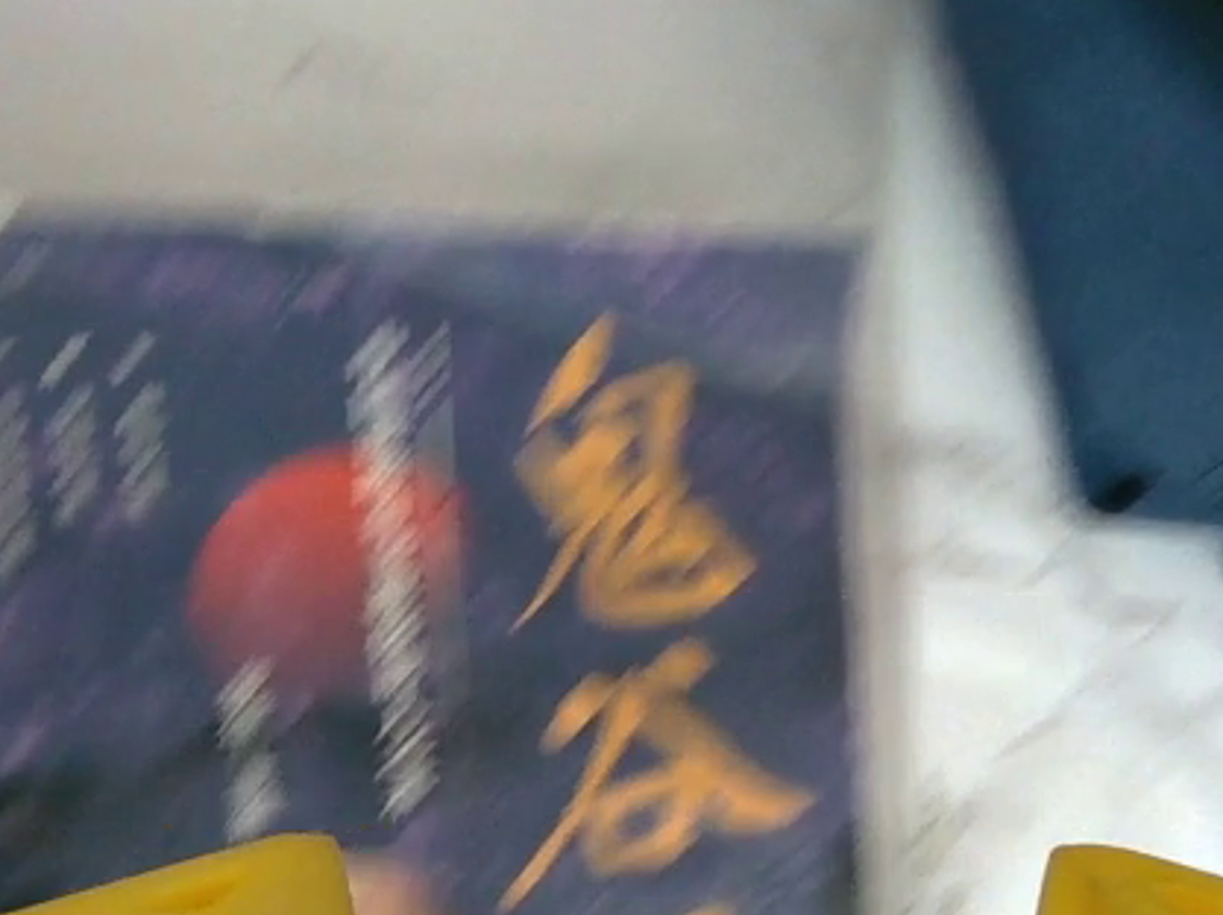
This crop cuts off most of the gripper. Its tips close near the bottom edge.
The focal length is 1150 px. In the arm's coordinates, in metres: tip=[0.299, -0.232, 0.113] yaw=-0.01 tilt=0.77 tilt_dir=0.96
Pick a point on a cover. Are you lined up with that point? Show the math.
Cover: at (417, 549)
Where the gripper would land if lowered straight down: (427, 792)
Error right in the picture ≈ -0.003 m
Error up in the picture ≈ 0.035 m
Picture right, in the arm's axes = (cos(yaw), sin(yaw)) = (cos(-0.01), sin(-0.01)) = (1.000, -0.010)
Picture up, in the arm's axes = (-sin(yaw), cos(yaw)) = (0.010, 1.000)
Move = error right × picture right + error up × picture up = -0.003 × (1.000, -0.010) + 0.035 × (0.010, 1.000) = (-0.003, 0.035) m
Goal = tip + move = (0.299, -0.232) + (-0.003, 0.035) = (0.296, -0.197) m
Distance to move = √((-0.003)² + 0.035²) = 0.035 m
Lined up (within 0.02 m)? 0.035 ≥ 0.02, so no
